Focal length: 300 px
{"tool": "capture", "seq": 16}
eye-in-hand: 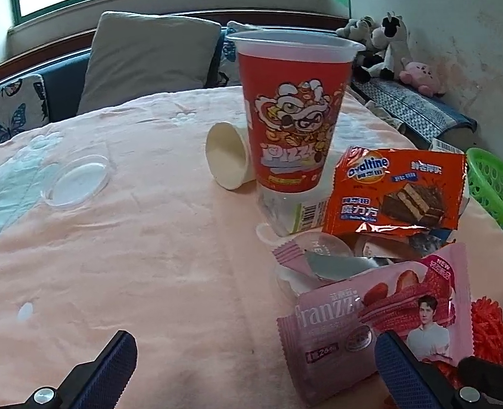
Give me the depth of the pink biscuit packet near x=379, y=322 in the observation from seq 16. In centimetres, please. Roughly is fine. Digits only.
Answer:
15
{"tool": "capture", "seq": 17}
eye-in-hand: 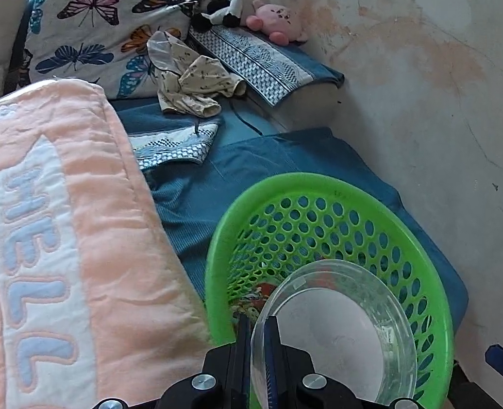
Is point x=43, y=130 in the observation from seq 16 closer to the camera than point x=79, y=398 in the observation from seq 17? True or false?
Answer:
False.
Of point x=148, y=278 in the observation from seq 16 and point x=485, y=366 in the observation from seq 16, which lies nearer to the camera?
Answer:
point x=485, y=366 in the observation from seq 16
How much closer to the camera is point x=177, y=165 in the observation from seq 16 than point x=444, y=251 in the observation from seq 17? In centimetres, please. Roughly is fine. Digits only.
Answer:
42
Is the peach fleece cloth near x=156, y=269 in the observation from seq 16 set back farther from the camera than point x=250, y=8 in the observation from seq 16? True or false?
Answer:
False.
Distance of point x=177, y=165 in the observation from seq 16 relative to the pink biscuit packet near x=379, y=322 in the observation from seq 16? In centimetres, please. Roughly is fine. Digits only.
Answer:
27
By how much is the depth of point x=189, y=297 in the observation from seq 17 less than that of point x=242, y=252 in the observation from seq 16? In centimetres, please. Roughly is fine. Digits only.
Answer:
3
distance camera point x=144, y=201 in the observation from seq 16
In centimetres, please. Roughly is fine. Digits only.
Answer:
29
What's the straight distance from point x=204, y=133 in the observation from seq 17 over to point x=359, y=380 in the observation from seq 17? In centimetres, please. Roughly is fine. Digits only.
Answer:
72
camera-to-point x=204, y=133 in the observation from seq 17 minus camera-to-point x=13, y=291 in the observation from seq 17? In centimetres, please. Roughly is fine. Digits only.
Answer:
60
